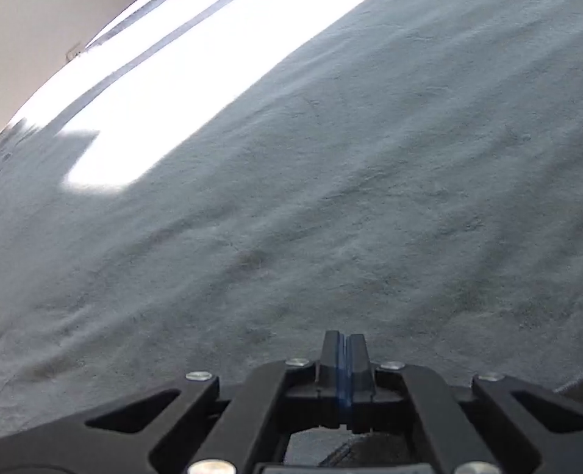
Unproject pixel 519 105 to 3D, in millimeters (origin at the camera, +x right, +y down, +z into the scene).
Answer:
(171, -101, 304)

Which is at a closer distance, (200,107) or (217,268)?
(217,268)

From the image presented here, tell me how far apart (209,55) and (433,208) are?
0.404 metres

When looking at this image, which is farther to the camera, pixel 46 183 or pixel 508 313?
pixel 46 183

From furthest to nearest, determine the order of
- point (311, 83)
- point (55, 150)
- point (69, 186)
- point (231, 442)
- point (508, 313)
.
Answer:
1. point (55, 150)
2. point (69, 186)
3. point (311, 83)
4. point (508, 313)
5. point (231, 442)

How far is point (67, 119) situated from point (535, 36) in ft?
2.052

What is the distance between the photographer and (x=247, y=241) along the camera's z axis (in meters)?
0.316

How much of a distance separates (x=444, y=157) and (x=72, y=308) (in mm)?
315

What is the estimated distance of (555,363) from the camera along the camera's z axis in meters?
0.190

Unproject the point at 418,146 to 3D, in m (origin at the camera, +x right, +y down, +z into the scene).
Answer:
(0.091, -0.066, 0.314)

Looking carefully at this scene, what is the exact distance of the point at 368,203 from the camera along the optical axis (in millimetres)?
300

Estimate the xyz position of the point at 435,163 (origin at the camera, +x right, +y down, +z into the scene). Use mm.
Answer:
(98, -51, 299)

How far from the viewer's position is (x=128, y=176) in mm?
433

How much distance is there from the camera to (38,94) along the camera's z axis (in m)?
0.766

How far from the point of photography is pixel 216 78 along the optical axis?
0.498 m

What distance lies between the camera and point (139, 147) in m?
0.460

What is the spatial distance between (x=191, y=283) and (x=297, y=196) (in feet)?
0.319

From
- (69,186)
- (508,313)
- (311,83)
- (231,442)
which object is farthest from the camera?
(69,186)

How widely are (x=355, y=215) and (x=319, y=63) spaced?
0.212 metres

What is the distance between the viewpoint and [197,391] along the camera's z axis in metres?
0.083

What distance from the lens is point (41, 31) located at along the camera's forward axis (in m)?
1.262

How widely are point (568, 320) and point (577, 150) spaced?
129 millimetres
